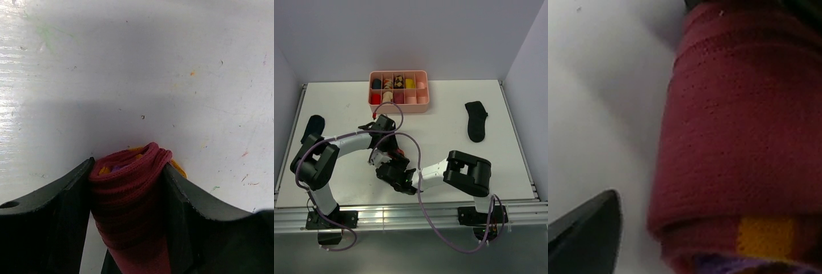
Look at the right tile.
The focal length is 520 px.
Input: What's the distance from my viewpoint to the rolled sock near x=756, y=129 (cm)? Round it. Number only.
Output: 13
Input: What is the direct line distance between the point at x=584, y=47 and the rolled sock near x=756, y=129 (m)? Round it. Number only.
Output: 0.06
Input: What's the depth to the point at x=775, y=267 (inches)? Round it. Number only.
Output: 5
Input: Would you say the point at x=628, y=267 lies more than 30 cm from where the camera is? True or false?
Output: false
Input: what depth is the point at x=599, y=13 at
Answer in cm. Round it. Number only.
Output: 16
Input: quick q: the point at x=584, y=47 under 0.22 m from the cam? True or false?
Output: true
